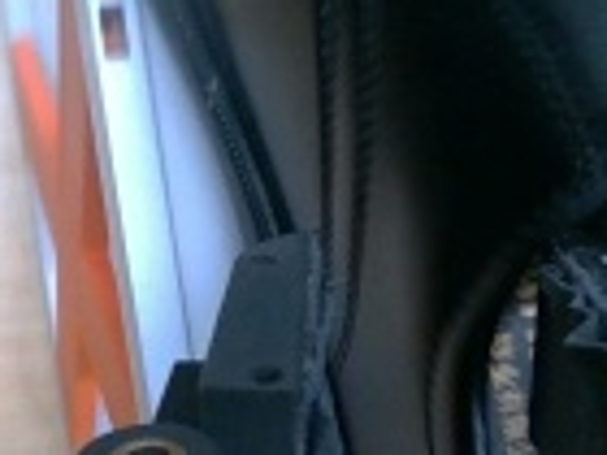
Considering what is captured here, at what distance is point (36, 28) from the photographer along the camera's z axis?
0.33m

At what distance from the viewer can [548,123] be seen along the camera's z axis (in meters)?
0.13

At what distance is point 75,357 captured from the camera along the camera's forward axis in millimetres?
294

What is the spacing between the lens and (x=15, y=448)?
0.34m

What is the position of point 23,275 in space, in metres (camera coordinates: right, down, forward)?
(-0.099, 0.017, 0.338)

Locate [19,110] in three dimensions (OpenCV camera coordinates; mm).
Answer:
(-99, -40, 337)

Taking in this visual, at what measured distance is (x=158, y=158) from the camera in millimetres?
176

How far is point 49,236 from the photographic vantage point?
13.05 inches

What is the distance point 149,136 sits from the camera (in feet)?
0.58

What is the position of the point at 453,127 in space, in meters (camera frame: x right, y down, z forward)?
(0.021, -0.013, 0.130)

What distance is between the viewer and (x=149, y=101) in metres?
0.17

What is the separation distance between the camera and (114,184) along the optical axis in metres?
0.17
